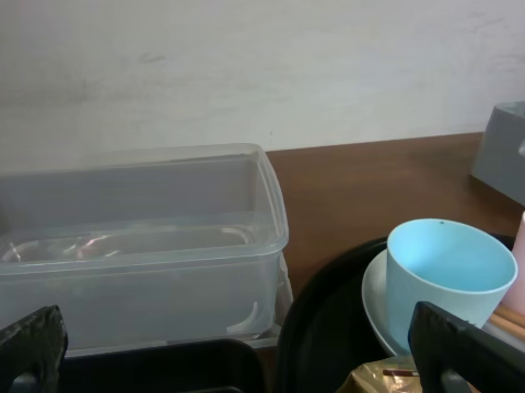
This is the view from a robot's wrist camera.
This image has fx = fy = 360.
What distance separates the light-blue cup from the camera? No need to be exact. Around 267 millimetres.
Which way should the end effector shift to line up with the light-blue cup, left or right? Right.
